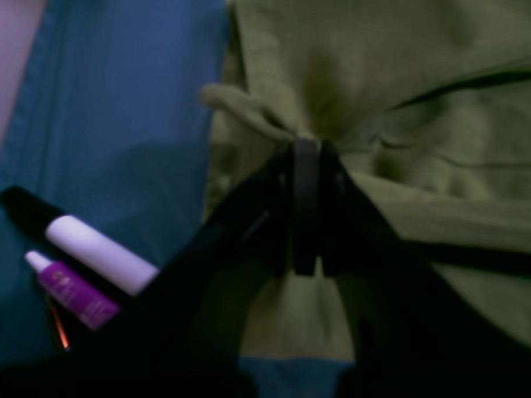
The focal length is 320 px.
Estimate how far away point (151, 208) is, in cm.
17.7
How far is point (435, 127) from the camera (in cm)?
14.6
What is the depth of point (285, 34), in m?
0.17
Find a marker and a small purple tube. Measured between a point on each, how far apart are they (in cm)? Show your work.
Marker: at (84, 244), depth ≈ 16.4 cm
Small purple tube: at (73, 287), depth ≈ 16.0 cm
Difference across the image ≈ 2.2 cm
Depth difference = 16.4 − 16.0 = 0.4 cm
Total distance = √(difference across the image² + depth difference²) = √(2.2² + 0.4²) = 2.2 cm
